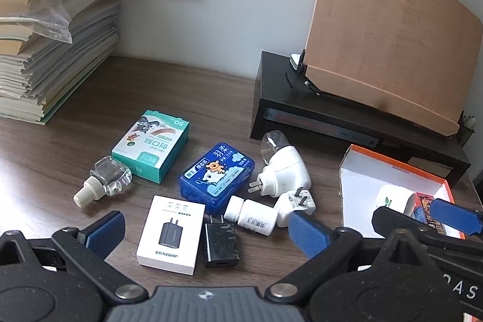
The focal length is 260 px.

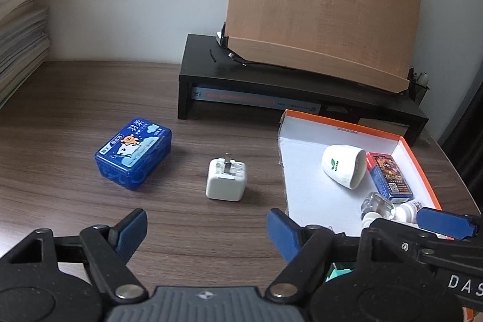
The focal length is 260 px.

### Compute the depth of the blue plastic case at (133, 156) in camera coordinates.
About 0.285 m.

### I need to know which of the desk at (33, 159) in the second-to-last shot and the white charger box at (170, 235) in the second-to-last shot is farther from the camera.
The desk.

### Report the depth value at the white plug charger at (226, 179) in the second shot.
About 0.268 m.

